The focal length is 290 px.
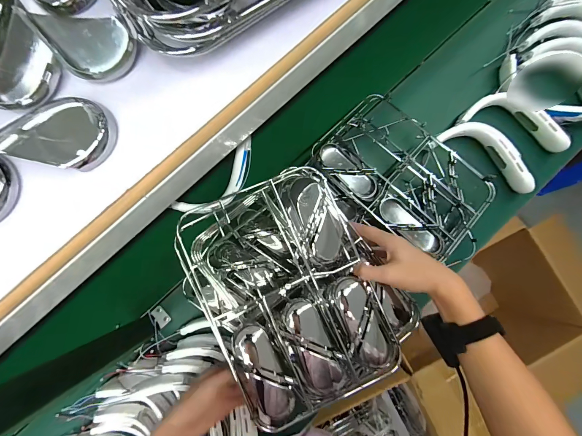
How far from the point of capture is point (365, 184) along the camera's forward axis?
23.17 inches

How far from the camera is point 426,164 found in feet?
2.18

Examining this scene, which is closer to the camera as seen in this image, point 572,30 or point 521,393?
point 521,393

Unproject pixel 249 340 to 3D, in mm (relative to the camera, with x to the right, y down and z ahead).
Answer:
(-64, 184, 435)

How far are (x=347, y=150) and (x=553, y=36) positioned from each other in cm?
57.8

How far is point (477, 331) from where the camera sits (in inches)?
14.69

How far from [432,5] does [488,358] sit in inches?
30.53

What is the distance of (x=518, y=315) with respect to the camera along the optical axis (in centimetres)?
138.1

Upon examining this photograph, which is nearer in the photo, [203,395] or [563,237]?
[203,395]

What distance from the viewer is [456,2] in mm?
725

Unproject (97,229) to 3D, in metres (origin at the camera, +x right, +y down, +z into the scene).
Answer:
(-0.129, 0.007, 0.189)

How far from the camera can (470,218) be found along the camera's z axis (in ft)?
2.02

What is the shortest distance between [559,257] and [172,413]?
1.29m

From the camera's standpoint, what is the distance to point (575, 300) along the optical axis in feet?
3.50

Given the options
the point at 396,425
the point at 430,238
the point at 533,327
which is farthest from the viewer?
the point at 533,327

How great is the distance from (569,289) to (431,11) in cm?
104.5

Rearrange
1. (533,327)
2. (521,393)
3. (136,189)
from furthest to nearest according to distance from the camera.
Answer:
(533,327) > (521,393) > (136,189)

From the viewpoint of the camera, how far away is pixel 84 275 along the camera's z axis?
22.7cm

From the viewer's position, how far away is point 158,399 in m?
0.52

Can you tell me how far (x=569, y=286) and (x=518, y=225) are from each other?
267mm

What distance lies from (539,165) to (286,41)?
0.74 metres

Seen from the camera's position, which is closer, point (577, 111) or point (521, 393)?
point (521, 393)

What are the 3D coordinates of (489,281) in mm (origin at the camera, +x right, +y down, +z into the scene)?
(939, 305, 1436)
